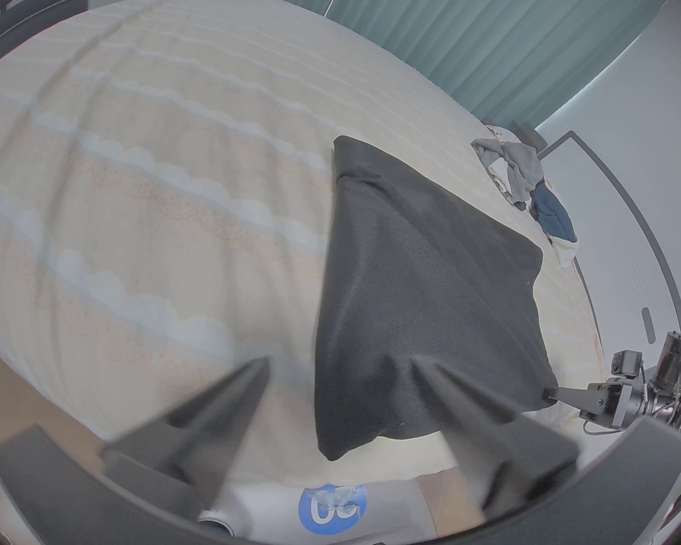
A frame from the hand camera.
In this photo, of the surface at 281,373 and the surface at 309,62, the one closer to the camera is the surface at 281,373.
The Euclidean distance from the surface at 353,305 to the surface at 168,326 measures 9.5 cm.
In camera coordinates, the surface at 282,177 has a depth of 14.4 cm.
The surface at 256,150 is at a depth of 14.2 cm.
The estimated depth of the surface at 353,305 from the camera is 12.4 cm.
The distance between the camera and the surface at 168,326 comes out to 8.1 cm.
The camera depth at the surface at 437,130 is 38.3 cm.
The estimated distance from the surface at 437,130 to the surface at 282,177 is 41.5 cm.
